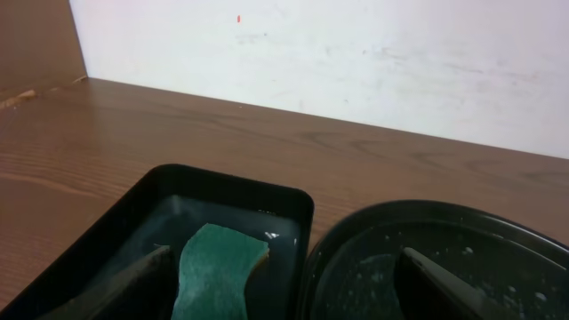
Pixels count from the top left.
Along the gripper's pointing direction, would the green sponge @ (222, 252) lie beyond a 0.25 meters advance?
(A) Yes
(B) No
B
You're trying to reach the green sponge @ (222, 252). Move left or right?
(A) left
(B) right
A
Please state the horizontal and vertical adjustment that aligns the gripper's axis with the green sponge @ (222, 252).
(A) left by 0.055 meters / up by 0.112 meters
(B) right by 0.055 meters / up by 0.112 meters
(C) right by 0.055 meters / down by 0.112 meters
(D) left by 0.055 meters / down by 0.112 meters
D
